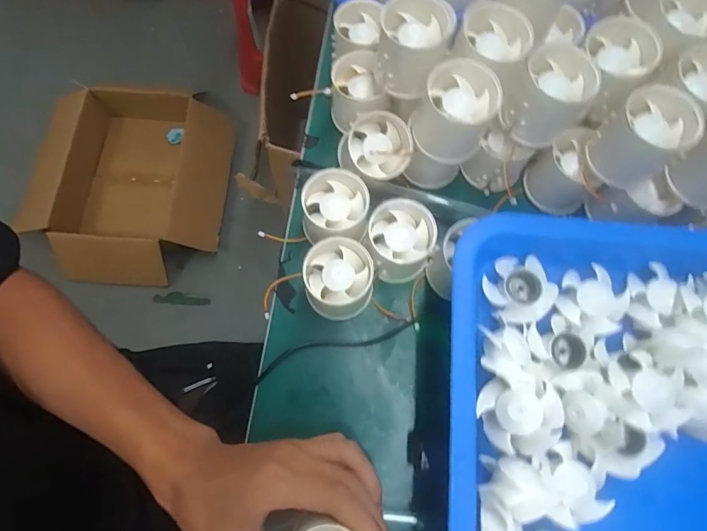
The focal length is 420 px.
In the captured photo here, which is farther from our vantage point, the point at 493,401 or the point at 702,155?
the point at 702,155

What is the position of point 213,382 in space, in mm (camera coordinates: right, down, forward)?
(-161, 134, 485)

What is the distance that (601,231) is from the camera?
0.27m

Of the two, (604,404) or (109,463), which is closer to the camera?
(604,404)

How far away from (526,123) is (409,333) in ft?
0.61

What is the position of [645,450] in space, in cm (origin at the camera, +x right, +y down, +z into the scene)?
(16.7, 10.5, 24.1)

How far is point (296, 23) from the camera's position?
0.90 m

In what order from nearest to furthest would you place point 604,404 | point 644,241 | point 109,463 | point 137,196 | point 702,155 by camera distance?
1. point 604,404
2. point 644,241
3. point 702,155
4. point 109,463
5. point 137,196

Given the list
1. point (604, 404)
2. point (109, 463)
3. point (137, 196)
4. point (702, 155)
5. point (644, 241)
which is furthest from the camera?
point (137, 196)

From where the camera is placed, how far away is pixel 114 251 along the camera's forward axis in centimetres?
101.5

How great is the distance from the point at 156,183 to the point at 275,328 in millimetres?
955

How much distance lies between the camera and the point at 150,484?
0.913 feet

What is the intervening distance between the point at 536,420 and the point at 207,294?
0.99 meters

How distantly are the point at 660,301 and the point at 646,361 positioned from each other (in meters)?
0.05

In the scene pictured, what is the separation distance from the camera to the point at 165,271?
1066 mm

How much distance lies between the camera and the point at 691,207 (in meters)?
0.32

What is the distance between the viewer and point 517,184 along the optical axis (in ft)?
1.27

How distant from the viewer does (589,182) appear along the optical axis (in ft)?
1.09

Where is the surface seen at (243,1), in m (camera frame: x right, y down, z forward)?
(-0.295, -0.710, 1.135)

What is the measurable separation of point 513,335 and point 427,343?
3.86 inches

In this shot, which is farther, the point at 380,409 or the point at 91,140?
the point at 91,140

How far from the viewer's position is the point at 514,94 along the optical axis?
0.31m

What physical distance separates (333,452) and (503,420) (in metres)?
0.11
